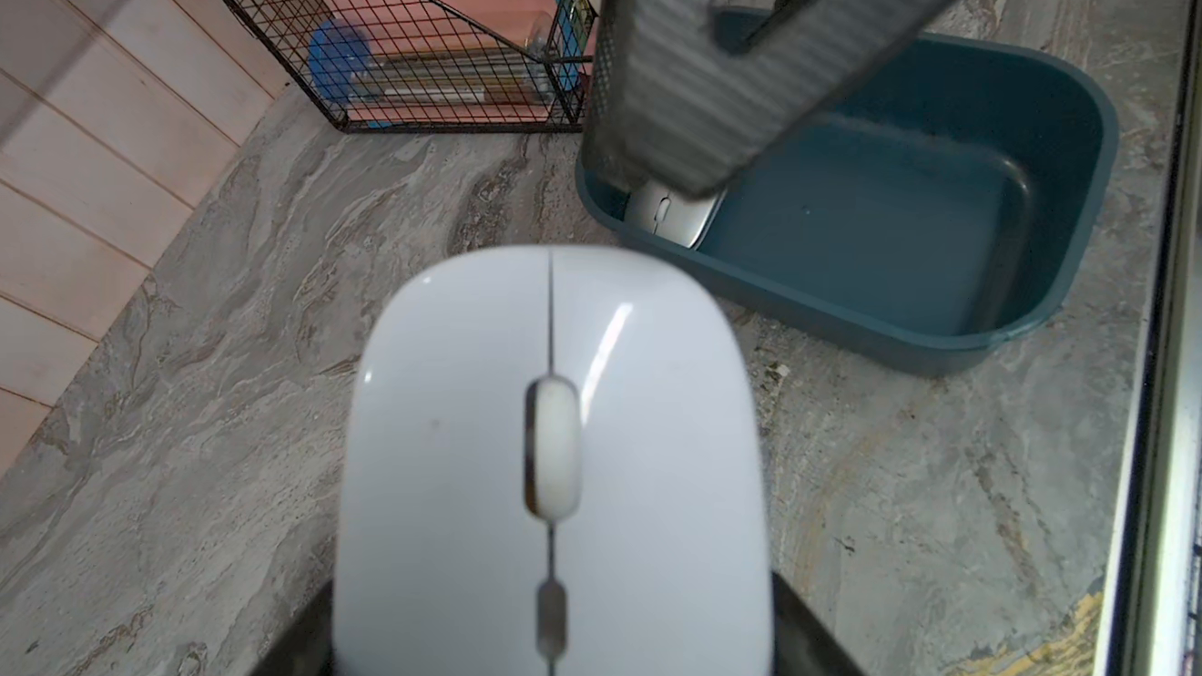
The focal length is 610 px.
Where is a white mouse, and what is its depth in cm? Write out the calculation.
Position in the image: (551, 420)
Edge pixels: (341, 514), (764, 514)
Size in the image = 764 - 341 = 423 px
True size ~ 5.1 cm
Distance from the camera = focal length * true size / size in the image = 610 * 5.1 / 423 = 7.4 cm
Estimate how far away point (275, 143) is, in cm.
59.9
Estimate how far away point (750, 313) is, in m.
0.354
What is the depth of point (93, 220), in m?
0.553
